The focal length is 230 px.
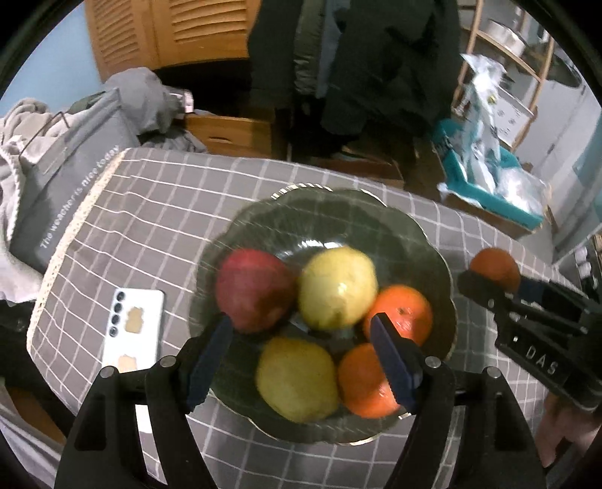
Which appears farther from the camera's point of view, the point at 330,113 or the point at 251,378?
the point at 330,113

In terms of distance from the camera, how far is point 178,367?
6.7 cm

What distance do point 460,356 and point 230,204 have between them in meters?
0.32

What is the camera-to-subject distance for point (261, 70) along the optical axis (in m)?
0.38

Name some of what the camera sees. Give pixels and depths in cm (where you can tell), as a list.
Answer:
- red apple [252,290]: 16.8 cm
- dark glass bowl [339,211]
- grey bag [64,188]
- white phone [136,331]: 19.1 cm

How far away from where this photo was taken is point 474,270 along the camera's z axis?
5.06 inches

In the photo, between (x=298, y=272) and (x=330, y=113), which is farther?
(x=330, y=113)

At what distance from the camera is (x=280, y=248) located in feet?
0.84

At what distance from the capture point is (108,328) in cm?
18.4

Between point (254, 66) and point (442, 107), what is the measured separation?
0.43m

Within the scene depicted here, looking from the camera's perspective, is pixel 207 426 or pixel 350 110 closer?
pixel 207 426

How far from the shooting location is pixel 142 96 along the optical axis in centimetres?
39.2

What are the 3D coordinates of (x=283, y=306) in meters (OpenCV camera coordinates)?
(-0.013, 0.044, 0.190)

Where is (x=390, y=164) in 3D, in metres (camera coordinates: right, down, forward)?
(0.285, -0.279, 0.647)

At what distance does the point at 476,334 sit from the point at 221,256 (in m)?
0.29

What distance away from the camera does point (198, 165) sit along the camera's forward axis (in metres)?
0.29

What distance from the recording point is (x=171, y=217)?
10.51 inches

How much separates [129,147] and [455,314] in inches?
21.93
